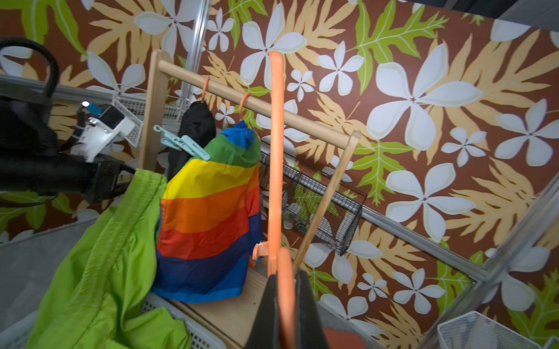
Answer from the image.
camera to pixel 235,278 distance pls
Measure in cm. Digits only.
53.8

the depth at pixel 215,49 in cm? Digits only.
78.9

I'd like to know the distance between pixel 389,308 and pixel 241,178. Measure in cm. Digits only.
66.7

